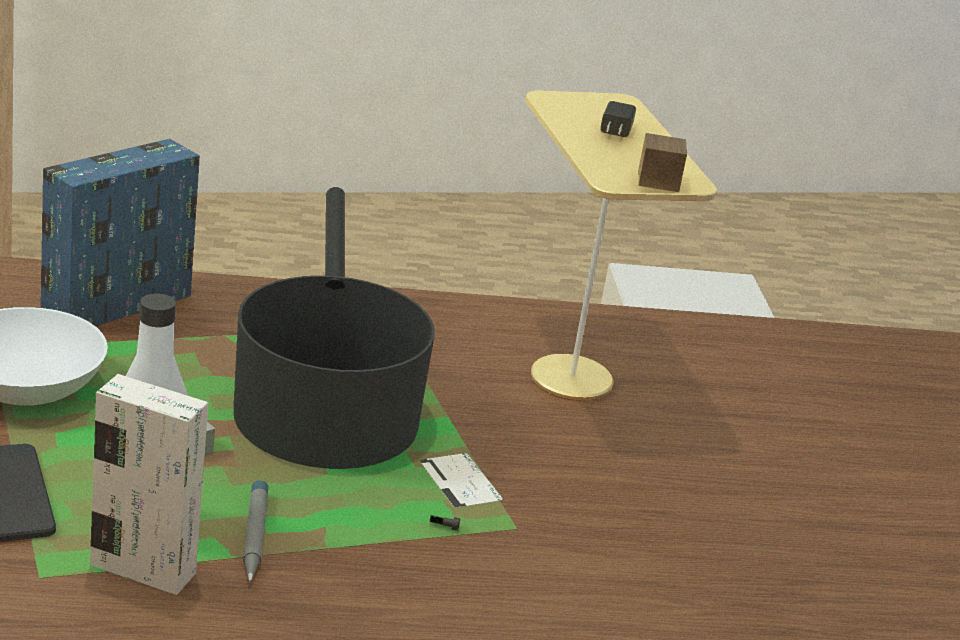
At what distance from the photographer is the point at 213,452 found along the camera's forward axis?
65.98 inches

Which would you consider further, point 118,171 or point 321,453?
point 118,171

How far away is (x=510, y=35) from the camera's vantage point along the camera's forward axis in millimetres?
4343

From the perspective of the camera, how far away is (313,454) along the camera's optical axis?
1.670 meters

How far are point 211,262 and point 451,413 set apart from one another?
2260 mm

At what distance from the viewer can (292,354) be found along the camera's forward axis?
1.822 meters

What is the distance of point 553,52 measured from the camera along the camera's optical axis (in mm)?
4404

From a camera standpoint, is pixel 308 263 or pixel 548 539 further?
pixel 308 263

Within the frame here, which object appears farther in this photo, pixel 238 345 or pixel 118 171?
pixel 118 171

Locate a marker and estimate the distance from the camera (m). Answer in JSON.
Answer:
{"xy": [255, 527], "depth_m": 1.549}

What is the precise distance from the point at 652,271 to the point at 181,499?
177.4cm

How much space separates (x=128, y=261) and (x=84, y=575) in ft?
1.566

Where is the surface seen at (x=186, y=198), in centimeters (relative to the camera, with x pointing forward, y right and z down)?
(188.2, -32.8, -13.6)

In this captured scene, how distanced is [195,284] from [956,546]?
0.905 m

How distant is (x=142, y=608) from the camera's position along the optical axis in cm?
145.2

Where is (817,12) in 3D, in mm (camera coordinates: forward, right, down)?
(4584, 919, -838)

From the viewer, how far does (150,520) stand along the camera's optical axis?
56.93 inches

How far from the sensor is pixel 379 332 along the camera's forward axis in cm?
181.1
